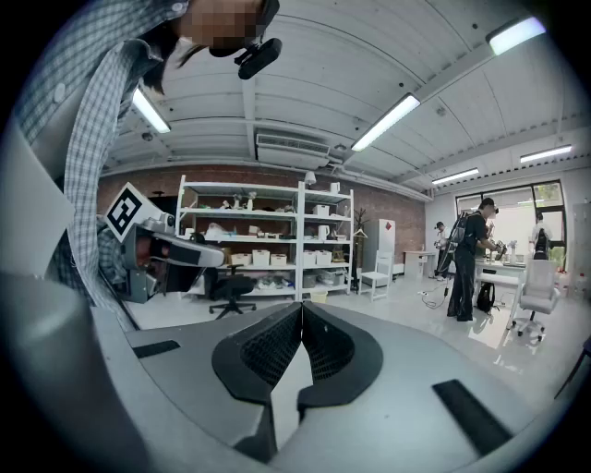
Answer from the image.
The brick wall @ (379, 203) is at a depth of 3.52 m.
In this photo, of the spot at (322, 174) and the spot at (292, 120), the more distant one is the spot at (322, 174).
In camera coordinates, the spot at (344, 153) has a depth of 2.70 m.
